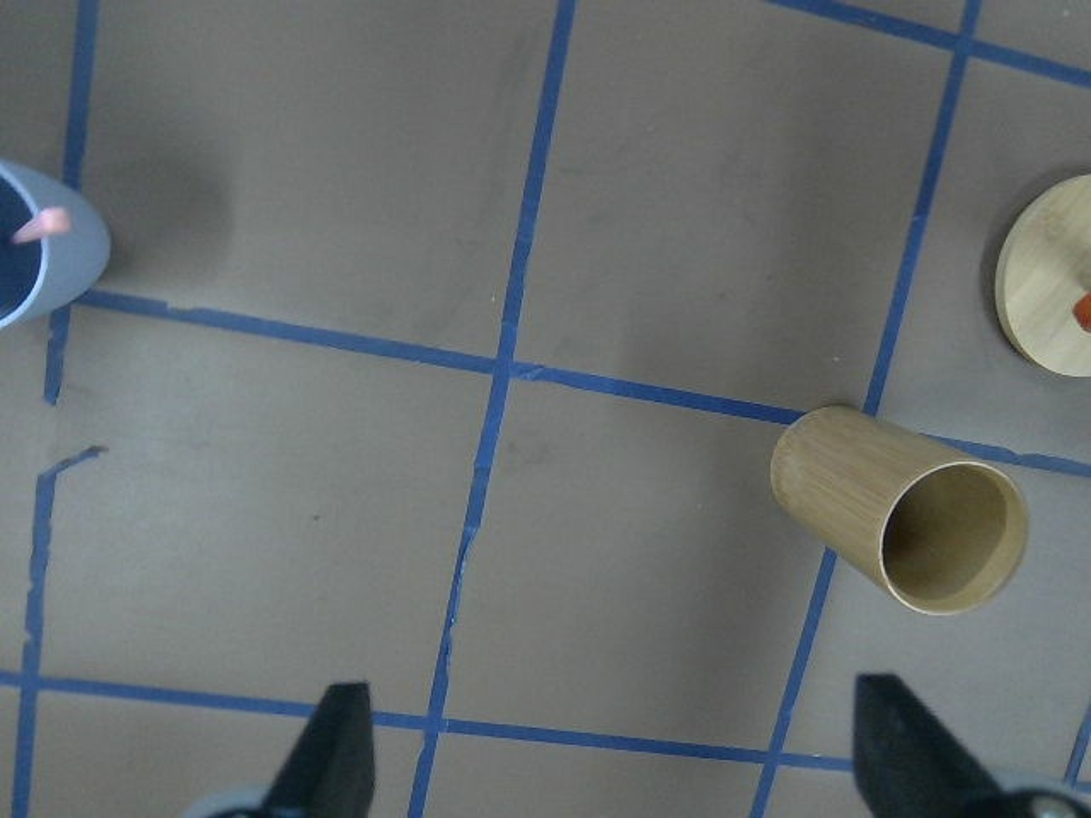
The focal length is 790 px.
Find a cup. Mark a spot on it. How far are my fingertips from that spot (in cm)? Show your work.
Where the fingertips would meet: pixel (607, 694), depth ≈ 16.0 cm
Cup: pixel (926, 518), depth ≈ 44.7 cm
Ahead = object depth - fingertip depth = 44.7 - 16.0 = 28.7 cm
Right of the fingertips ≈ 20.1 cm
Down from the fingertips ≈ 0.4 cm
Straight-line distance = sqrt(ahead^2 + right^2 + down^2) = sqrt(28.7^2 + 20.1^2 + 0.4^2) = 35.0 cm
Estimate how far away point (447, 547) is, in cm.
49.4
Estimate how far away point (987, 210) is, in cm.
49.2
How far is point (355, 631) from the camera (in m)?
0.498
